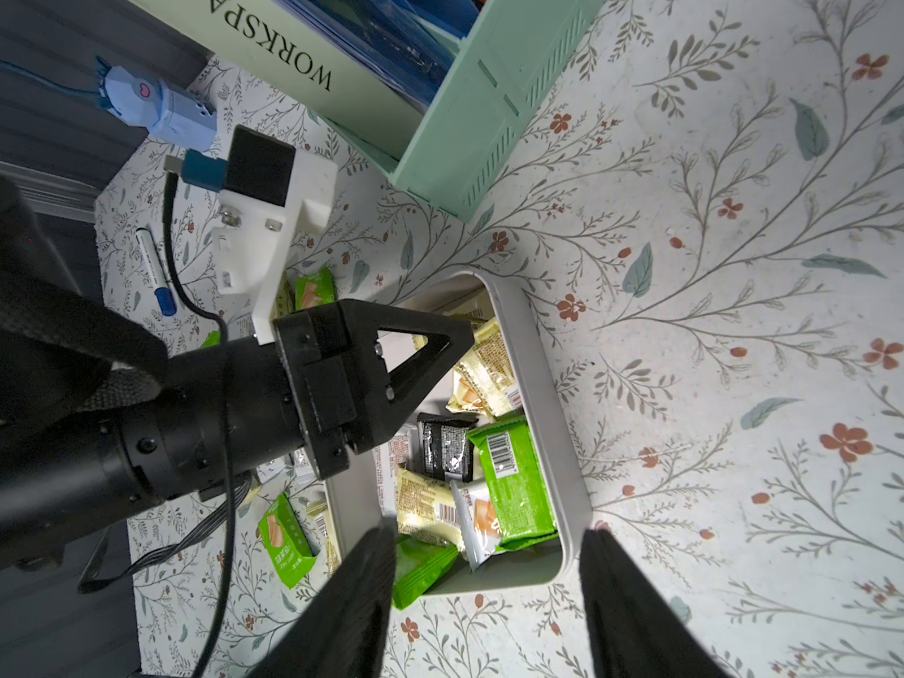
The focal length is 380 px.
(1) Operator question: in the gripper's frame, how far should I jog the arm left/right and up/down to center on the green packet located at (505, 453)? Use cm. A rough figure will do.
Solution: Go 1 cm to the right and 8 cm down.
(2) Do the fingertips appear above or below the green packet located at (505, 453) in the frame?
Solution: In the frame, the fingertips are below the green packet located at (505, 453).
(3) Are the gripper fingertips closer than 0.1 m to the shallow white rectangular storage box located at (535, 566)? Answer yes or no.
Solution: No.
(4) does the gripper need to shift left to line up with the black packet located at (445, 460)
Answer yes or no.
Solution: Yes.
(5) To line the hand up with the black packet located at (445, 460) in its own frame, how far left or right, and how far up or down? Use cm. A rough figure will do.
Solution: In the gripper frame, pointing the fingers straight at the black packet located at (445, 460) calls for a shift of 4 cm to the left and 13 cm down.
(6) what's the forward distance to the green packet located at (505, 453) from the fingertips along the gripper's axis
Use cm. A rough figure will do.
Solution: Looks like 12 cm.
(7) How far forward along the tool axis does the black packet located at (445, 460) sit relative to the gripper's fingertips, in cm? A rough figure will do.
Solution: Approximately 16 cm.
